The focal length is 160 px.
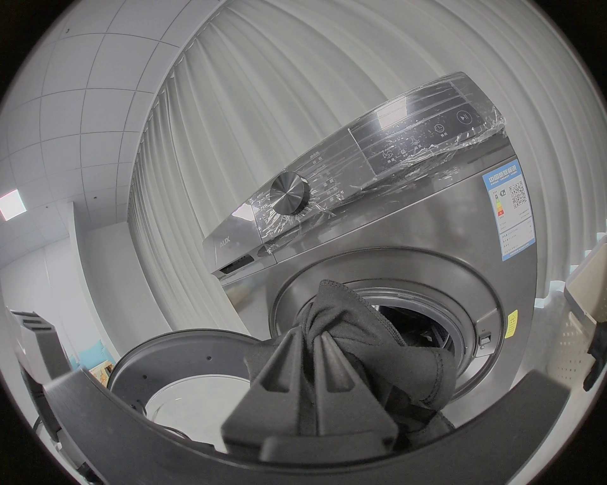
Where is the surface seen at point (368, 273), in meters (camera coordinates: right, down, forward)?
(0.089, 0.043, 0.217)

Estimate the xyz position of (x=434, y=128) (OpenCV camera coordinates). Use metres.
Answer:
(0.141, -0.124, 0.125)

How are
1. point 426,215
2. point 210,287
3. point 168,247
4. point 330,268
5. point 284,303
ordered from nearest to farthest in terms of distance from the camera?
point 426,215
point 330,268
point 284,303
point 210,287
point 168,247

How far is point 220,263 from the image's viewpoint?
0.336 m

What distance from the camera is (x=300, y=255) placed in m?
0.245

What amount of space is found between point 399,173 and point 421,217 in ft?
0.183

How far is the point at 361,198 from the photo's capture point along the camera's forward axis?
184mm

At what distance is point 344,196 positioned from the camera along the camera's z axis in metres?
0.187

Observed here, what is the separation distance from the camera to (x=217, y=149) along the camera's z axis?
786mm

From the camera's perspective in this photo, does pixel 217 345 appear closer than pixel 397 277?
No

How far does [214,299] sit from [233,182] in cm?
96.1

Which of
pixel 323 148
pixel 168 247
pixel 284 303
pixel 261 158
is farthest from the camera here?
pixel 168 247

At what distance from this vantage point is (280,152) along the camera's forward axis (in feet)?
2.324

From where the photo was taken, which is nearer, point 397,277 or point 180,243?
point 397,277

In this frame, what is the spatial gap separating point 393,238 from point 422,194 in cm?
6.1

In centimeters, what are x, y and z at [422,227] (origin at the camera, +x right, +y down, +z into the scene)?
(13.6, -1.7, 16.5)

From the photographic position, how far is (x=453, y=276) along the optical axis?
0.165m

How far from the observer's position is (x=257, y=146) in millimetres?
719

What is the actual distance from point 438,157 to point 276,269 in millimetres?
275

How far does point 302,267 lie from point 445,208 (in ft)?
0.679

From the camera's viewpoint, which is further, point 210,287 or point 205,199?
point 210,287

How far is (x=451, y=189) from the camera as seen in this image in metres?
0.138

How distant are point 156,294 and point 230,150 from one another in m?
3.259
